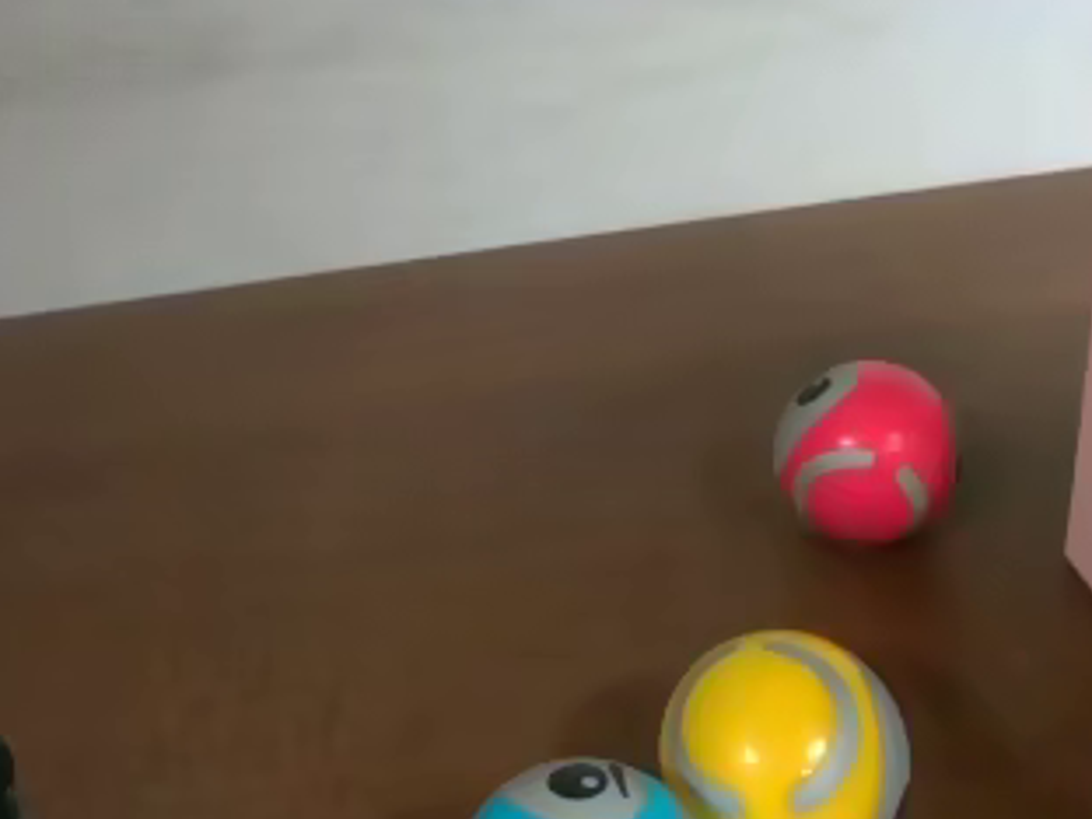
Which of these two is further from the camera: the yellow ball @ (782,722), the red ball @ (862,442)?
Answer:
red ball
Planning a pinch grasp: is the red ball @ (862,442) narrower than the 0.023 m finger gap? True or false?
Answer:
false
